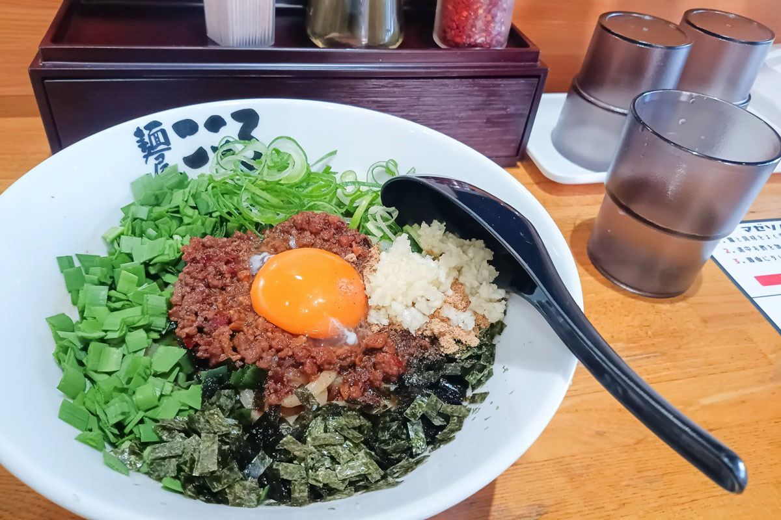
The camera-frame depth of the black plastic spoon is 239 mm.
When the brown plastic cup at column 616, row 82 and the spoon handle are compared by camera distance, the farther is the brown plastic cup.
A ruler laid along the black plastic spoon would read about 174 mm.
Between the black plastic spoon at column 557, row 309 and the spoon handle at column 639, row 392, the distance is 43 mm.
